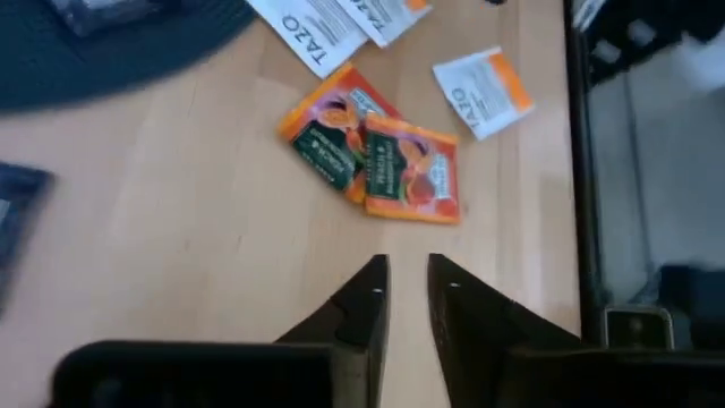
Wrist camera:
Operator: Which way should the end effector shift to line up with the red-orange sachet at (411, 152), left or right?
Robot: right
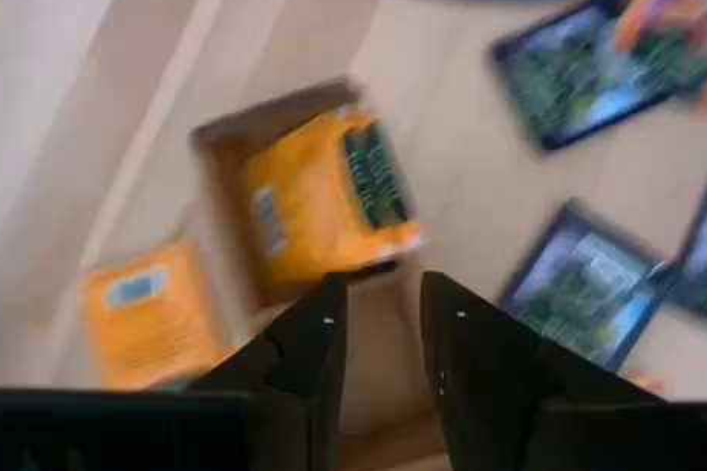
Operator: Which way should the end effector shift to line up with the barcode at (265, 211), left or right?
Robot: left
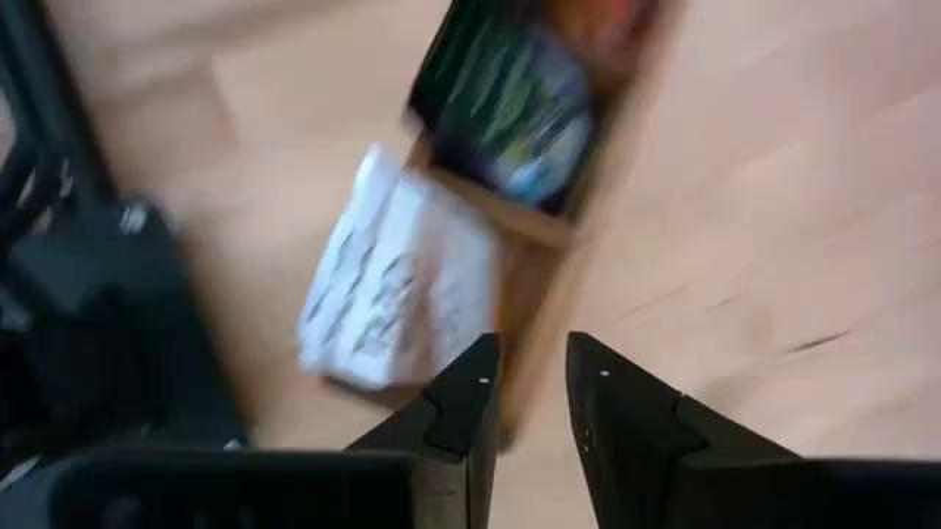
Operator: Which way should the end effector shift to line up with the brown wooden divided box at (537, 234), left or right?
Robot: right
